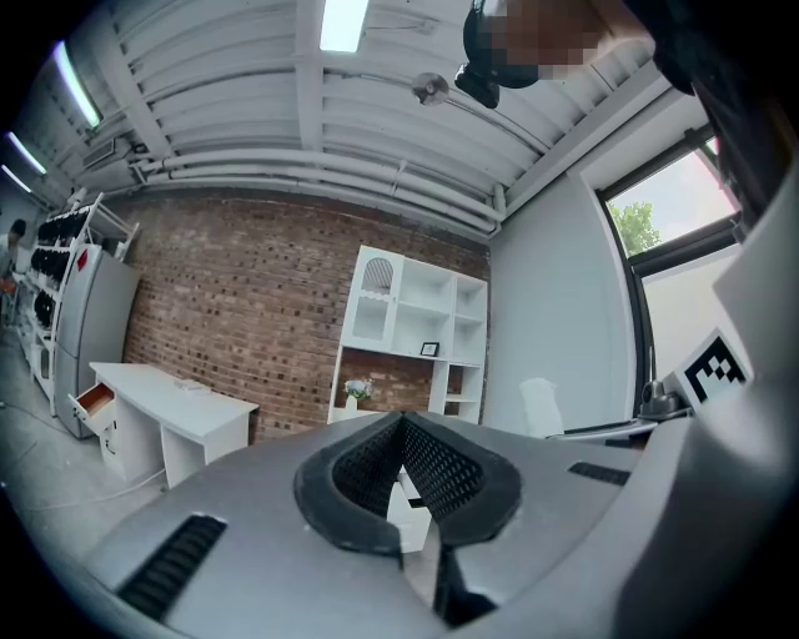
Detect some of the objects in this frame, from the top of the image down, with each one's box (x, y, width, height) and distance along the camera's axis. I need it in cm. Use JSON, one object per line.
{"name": "white shelf cabinet", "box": [328, 247, 160, 176], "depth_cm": 119.3}
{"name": "white desk", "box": [328, 407, 49, 16], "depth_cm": 112.7}

